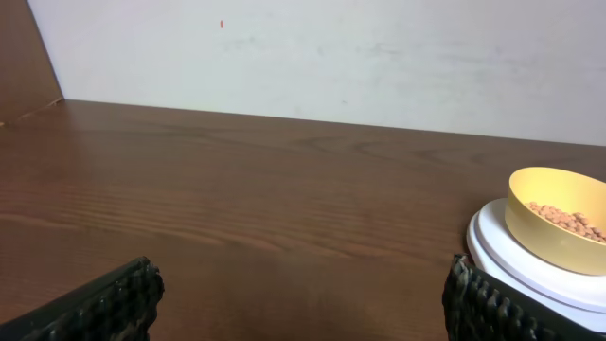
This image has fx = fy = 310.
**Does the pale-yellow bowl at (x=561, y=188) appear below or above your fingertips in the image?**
The pale-yellow bowl at (x=561, y=188) appears above the fingertips in the image.

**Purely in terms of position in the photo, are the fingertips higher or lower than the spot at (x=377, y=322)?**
In the photo, the fingertips appear higher than the spot at (x=377, y=322).

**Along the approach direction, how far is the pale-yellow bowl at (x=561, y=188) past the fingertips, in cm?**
Something like 21.3 cm.

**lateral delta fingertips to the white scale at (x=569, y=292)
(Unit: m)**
0.226 m to the right.

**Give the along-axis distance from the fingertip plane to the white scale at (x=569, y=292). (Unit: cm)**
Around 11.8 cm to go.

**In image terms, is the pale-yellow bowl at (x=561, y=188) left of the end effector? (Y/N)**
N

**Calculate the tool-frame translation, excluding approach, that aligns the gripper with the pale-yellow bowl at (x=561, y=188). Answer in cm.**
Move the gripper 27.3 cm to the right and 8.8 cm down.

